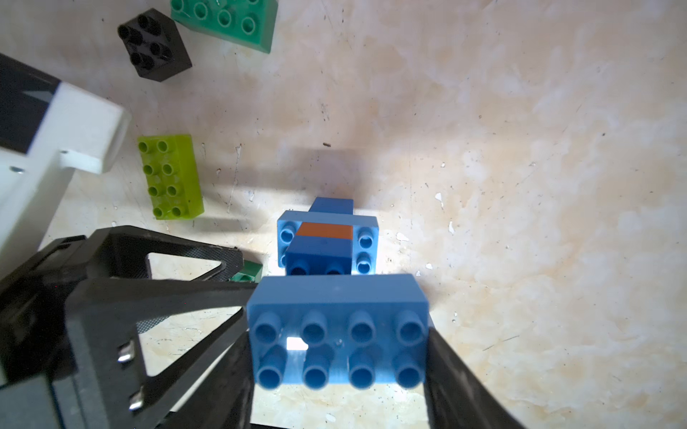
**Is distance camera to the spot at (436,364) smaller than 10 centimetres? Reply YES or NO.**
YES

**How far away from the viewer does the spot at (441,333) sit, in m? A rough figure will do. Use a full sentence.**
From where the picture was taken, the spot at (441,333) is about 0.23 metres away.

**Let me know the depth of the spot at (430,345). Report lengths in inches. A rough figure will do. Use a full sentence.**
From the lens, the spot at (430,345) is about 3 inches away.

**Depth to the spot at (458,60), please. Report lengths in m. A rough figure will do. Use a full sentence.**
In camera coordinates, the spot at (458,60) has a depth of 0.17 metres.

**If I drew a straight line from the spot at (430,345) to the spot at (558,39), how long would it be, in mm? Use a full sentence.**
Going straight from the spot at (430,345) to the spot at (558,39) covers 207 millimetres.

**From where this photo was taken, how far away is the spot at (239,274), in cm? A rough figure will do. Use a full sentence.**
Measured from the camera, the spot at (239,274) is 21 centimetres away.

